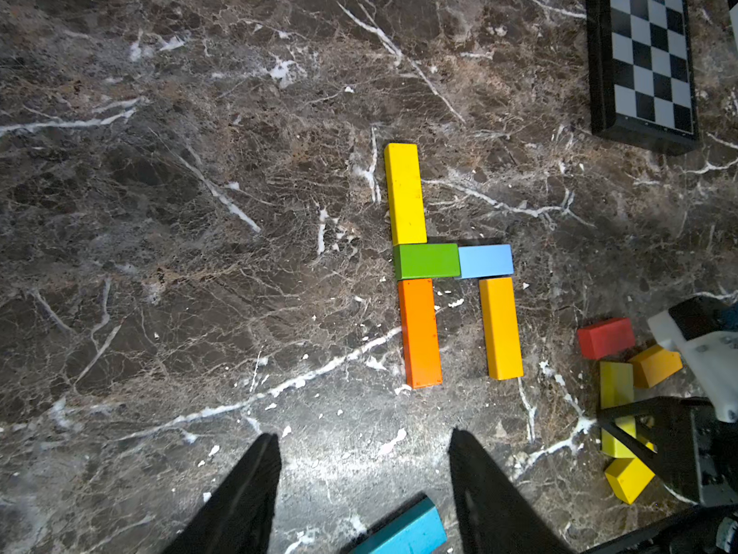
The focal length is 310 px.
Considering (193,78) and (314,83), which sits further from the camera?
(314,83)

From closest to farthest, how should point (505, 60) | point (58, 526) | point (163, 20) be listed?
point (58, 526) → point (163, 20) → point (505, 60)

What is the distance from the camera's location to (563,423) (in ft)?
1.092

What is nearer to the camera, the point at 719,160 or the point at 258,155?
the point at 258,155

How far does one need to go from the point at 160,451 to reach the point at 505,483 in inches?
9.91

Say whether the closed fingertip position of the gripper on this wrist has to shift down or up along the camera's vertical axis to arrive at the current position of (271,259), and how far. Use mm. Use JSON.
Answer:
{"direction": "up", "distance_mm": 63}

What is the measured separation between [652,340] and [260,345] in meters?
0.444

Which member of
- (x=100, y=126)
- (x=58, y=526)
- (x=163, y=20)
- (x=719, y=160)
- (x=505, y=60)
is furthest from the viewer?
(x=719, y=160)

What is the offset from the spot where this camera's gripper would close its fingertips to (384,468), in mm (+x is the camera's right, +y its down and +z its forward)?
(15, 108, 178)

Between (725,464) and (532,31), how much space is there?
435 mm

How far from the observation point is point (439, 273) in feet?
0.952

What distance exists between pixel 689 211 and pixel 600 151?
15.9 cm

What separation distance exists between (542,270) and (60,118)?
451 millimetres

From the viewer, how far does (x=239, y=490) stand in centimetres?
7.1

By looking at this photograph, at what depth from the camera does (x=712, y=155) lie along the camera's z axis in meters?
0.450

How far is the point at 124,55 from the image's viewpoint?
0.243 metres

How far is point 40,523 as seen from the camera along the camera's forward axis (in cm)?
20.3

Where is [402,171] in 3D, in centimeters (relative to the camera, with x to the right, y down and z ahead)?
(3.1, -9.3, 29.0)

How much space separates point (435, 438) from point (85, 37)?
0.431 meters

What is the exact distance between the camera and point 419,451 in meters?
0.285

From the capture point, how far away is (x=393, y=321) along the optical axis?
11.37 inches

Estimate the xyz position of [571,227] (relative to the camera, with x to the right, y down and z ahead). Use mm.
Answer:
(231, -53, 360)

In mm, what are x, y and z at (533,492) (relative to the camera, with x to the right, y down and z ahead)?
(162, 199, 315)

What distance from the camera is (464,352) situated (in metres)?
0.307

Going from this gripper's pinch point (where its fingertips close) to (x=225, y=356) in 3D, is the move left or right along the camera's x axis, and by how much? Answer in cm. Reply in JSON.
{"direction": "left", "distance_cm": 11.2}

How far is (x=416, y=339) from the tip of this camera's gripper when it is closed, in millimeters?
188

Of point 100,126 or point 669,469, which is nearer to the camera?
point 100,126
